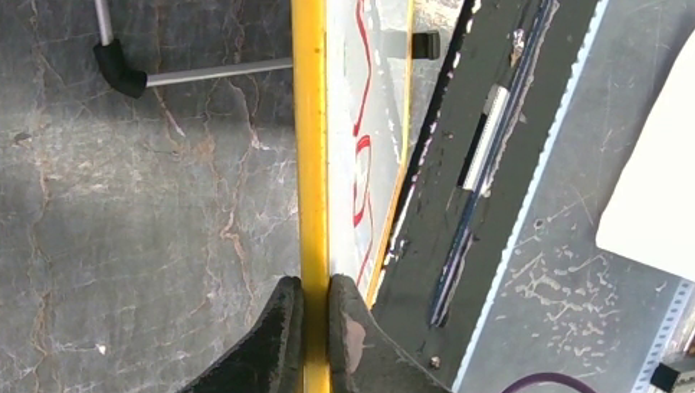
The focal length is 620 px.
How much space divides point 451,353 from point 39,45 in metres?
0.349

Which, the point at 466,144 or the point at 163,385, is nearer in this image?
the point at 163,385

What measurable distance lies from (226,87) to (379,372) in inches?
8.65

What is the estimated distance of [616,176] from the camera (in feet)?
1.731

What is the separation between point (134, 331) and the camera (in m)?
0.297

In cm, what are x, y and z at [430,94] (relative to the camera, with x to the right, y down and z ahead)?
(4.8, -6.0, 36.8)

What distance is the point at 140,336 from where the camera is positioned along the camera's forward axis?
0.300 meters

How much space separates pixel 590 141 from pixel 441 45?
0.189 m

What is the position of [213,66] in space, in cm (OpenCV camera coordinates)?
(-6.0, -5.8, 27.9)

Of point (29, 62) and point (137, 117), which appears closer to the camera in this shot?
point (29, 62)

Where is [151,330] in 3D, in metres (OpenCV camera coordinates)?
(-0.097, 0.066, 0.303)

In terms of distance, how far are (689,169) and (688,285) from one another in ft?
0.587

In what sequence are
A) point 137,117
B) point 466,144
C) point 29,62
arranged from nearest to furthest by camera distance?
point 29,62 < point 137,117 < point 466,144

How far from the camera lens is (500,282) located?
1.554 ft

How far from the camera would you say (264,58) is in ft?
0.960

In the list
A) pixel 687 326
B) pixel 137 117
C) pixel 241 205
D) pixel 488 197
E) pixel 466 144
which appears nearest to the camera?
pixel 137 117

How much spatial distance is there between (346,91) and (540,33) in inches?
11.88

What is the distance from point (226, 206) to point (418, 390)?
236 mm

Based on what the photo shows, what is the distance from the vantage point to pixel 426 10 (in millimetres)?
345

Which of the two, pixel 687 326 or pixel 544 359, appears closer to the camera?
pixel 544 359

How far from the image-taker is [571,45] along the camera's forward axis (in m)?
0.432

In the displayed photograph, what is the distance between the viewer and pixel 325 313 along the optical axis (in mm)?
122

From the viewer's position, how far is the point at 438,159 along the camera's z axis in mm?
390
